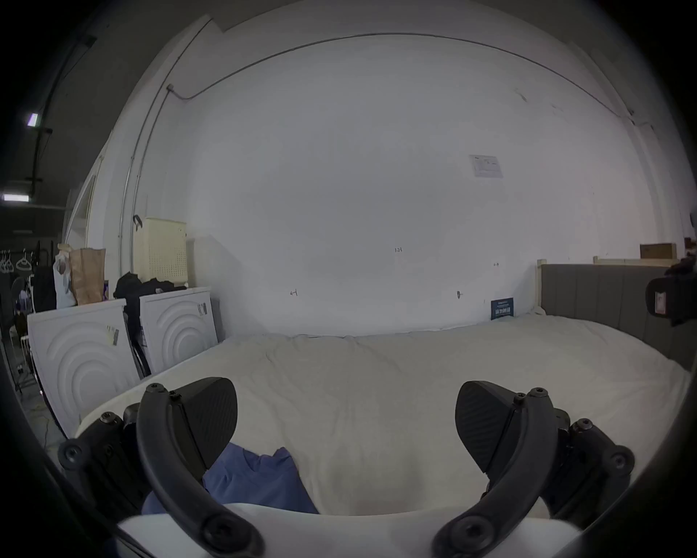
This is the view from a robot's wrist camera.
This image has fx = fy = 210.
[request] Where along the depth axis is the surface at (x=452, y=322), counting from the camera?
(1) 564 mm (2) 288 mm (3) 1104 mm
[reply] 3
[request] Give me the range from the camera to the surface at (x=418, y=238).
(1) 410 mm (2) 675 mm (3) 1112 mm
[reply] 3
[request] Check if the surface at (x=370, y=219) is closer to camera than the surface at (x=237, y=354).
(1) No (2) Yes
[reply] 1
